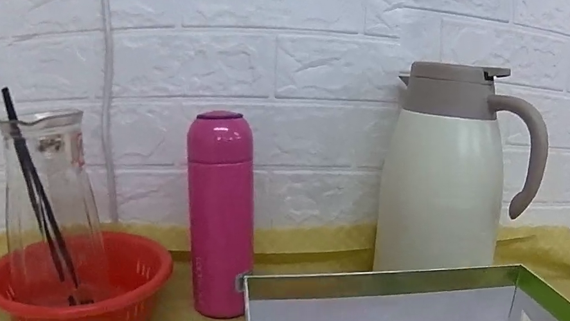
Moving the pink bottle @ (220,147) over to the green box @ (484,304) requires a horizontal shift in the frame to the right.
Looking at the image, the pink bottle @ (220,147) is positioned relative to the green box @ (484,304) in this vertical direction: up.
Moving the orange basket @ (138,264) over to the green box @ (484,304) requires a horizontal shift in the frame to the right.
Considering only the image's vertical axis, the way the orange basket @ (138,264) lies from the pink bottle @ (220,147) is down.
